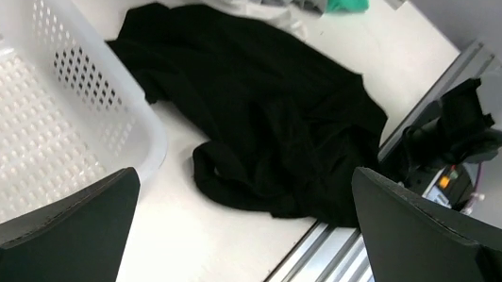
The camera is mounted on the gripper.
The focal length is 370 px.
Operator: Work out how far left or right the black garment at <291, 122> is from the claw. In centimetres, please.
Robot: It comes to 5.2 cm to the right.
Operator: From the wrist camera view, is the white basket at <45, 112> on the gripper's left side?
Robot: Yes.
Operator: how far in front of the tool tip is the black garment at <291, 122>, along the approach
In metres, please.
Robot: Roughly 0.211 m.
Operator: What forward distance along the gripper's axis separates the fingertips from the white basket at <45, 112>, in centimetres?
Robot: Approx. 18.6 cm.
